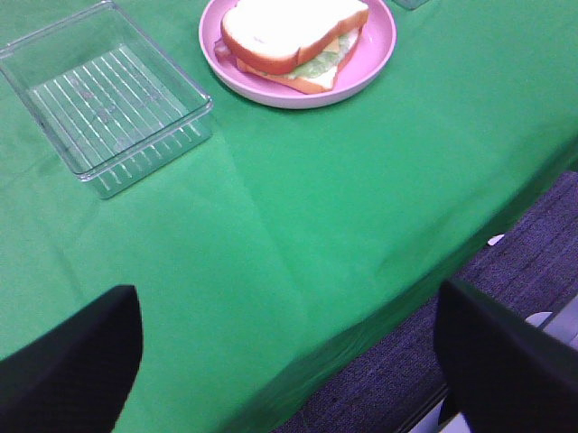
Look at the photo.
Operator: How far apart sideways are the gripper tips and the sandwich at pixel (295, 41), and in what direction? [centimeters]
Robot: Right 1.4 centimeters
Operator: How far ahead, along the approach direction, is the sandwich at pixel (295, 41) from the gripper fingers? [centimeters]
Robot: ~36.0 centimeters
